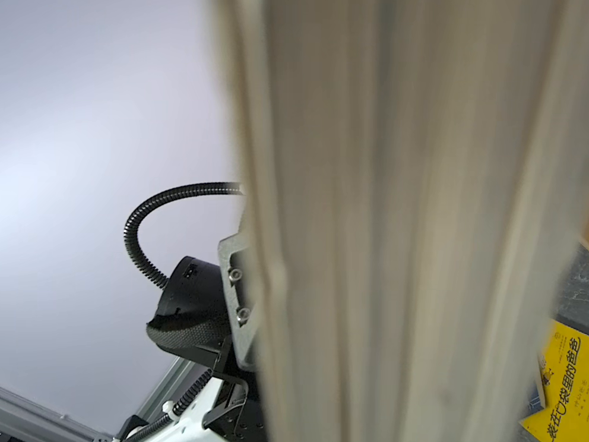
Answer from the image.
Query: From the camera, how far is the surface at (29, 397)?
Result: 79.6 centimeters
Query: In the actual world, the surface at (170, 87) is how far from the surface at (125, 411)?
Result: 52.6 centimeters
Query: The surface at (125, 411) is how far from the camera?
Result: 81.9 centimeters
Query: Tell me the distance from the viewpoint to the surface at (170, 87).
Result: 71.3 centimeters
